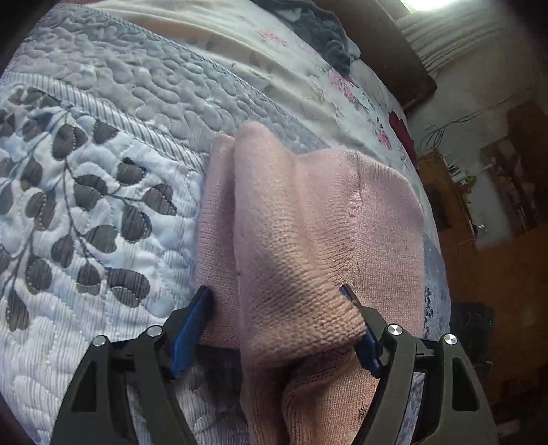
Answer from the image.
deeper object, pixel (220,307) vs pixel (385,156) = pixel (385,156)
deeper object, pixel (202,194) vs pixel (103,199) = pixel (202,194)
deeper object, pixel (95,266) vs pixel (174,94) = pixel (174,94)
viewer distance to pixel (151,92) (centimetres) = 12.9
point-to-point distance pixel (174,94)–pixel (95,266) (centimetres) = 15.8
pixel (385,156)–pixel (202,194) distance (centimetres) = 62.9
